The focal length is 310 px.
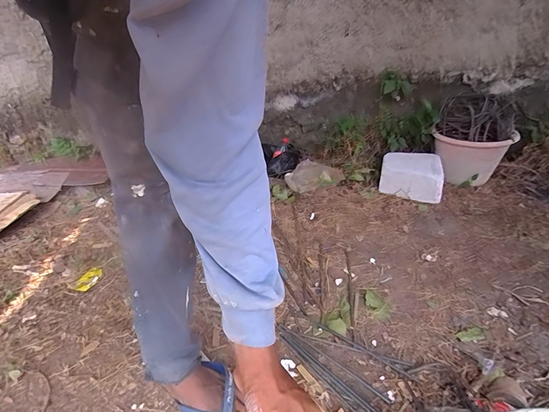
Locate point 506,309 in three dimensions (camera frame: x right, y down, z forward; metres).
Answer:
(0.501, 0.226, 0.743)

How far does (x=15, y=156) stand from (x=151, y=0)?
5.939 ft

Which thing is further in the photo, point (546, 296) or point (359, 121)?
point (359, 121)

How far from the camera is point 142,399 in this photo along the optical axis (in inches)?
21.09

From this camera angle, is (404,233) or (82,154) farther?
(82,154)

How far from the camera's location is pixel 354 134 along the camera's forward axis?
1315 millimetres

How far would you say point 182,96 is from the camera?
0.766 ft

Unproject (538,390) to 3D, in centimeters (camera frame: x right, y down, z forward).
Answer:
(44.1, 31.0, 57.8)

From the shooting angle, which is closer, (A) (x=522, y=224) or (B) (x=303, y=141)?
(A) (x=522, y=224)

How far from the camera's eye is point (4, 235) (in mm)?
989

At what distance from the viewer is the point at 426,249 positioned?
924 millimetres

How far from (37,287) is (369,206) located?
41.01 inches

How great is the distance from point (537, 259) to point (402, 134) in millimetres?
609

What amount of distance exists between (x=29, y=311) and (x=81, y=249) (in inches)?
10.69

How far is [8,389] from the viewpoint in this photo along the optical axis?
1.716ft

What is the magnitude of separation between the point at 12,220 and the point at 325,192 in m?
1.150

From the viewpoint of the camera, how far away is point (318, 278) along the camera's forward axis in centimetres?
84.4

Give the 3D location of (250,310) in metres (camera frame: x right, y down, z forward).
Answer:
(-0.025, 0.102, 0.306)

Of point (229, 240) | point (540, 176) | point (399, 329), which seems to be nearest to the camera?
point (229, 240)

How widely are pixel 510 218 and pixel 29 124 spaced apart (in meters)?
2.026

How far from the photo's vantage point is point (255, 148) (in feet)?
1.013

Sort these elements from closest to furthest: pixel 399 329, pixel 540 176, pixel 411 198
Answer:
pixel 399 329 → pixel 411 198 → pixel 540 176

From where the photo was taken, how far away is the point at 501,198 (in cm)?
117.1
